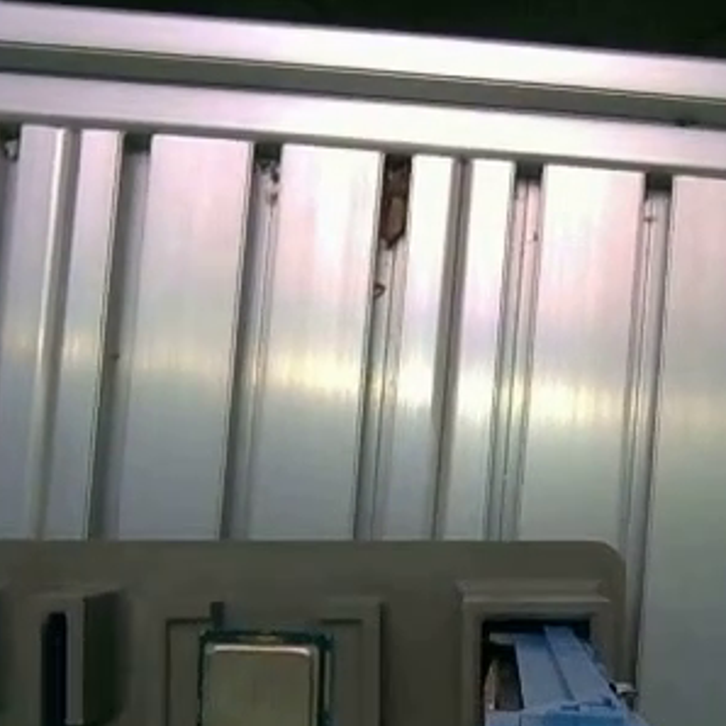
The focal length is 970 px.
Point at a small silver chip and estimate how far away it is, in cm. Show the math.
Position in the image: (261, 685)
Edges: (200, 699), (320, 699)
Apparent size = 320 − 200 = 120 px
Physical size ≈ 3.3 cm
Depth = focal length × physical size / apparent size = 970 × 3.3 / 120 = 26.7 cm
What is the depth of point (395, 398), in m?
0.294
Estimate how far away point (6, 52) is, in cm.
29.4
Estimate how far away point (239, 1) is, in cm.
113.4
